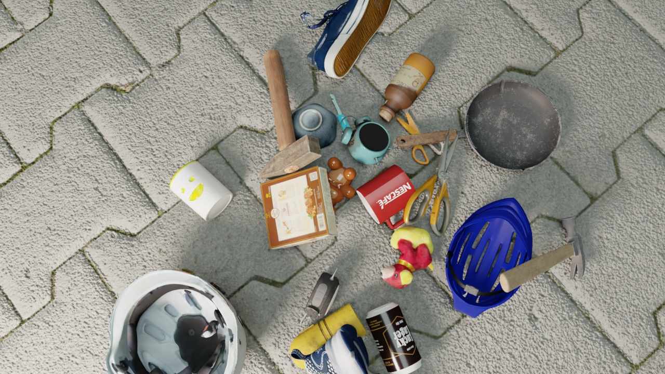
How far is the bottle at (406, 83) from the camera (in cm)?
103.7
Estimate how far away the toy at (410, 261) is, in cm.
97.3
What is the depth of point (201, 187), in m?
0.96
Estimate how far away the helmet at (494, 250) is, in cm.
88.1
